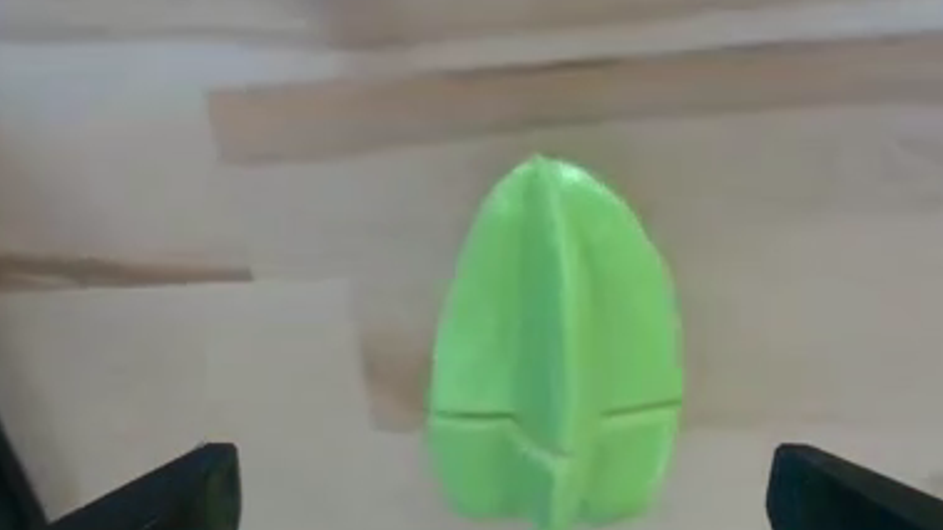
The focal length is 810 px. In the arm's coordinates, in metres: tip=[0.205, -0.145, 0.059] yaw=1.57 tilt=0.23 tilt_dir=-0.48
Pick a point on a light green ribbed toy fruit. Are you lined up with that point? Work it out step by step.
Light green ribbed toy fruit: at (556, 352)
Where the gripper would land: (531, 326)
Gap right in the picture ≈ 0.005 m
Gap up in the picture ≈ -0.004 m
Picture right, in the arm's axes = (cos(yaw), sin(yaw)) = (cos(1.57), sin(1.57)) = (0.001, 1.000)
Picture up, in the arm's axes = (-sin(yaw), cos(yaw)) = (-1.000, 0.001)
Move = gap right * picture right + gap up * picture up = 0.005 * (0.001, 1.000) + (-0.004) * (-1.000, 0.001) = (0.004, 0.005) m
Target = tip + move = (0.205, -0.145) + (0.004, 0.005) = (0.209, -0.140) m
Length of the move = sqrt(0.004^2 + 0.005^2) = 0.006 m
Lined up (within 0.02 m)? 0.006 < 0.02, so yes
